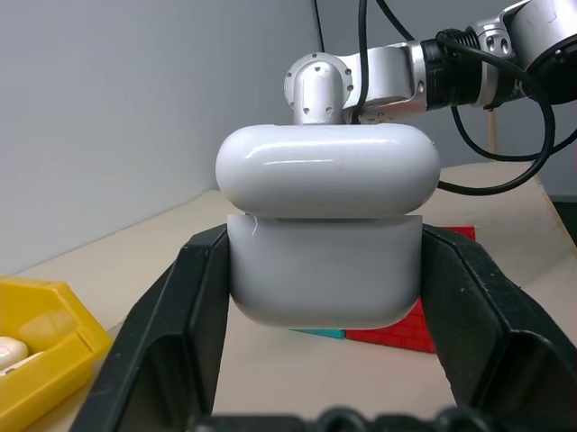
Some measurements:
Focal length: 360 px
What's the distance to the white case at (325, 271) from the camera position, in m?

Close to 0.085 metres.

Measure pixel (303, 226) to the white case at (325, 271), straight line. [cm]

My estimate is 1.2 centimetres.

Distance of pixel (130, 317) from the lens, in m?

Roughly 0.064 metres.

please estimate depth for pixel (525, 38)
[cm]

25.6 centimetres or so.

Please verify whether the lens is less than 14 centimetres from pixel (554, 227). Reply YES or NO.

NO

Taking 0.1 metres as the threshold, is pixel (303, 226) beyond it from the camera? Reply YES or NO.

NO

